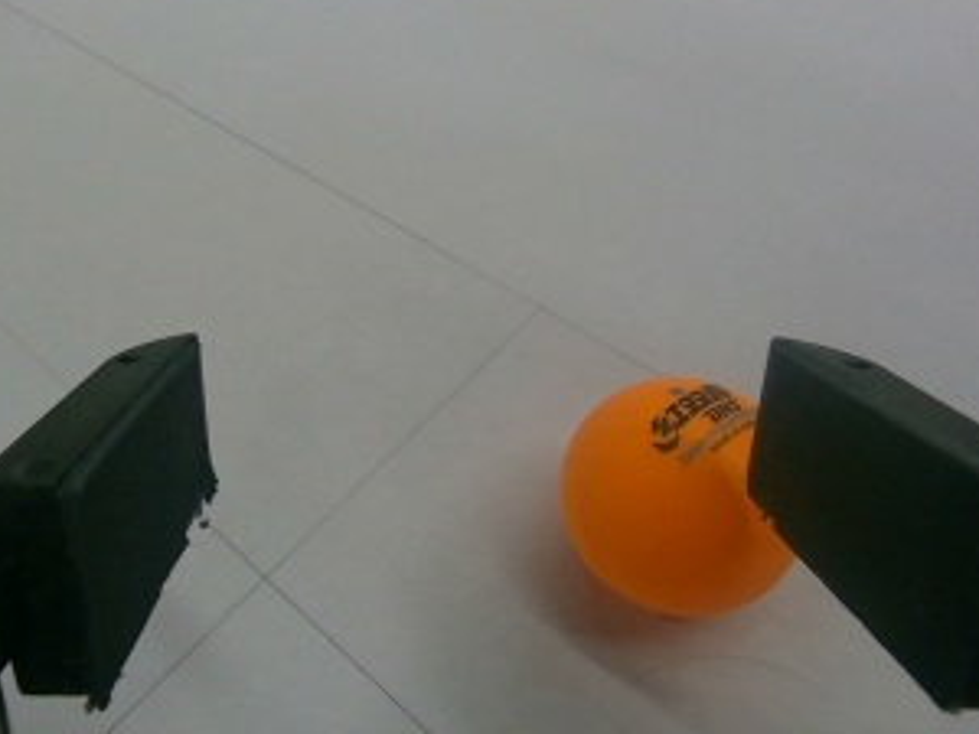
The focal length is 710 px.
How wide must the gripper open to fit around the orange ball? 0.028 m.
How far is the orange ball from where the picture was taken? 0.106 m.
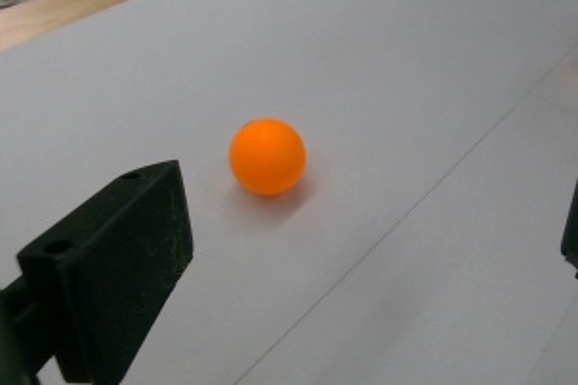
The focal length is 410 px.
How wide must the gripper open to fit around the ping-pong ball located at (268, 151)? 0.039 m.
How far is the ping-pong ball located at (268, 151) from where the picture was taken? 0.203 m.
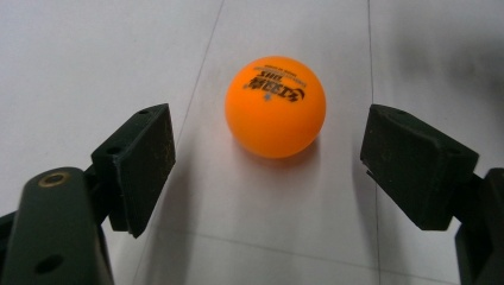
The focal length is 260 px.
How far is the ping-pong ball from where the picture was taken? 0.086 m.
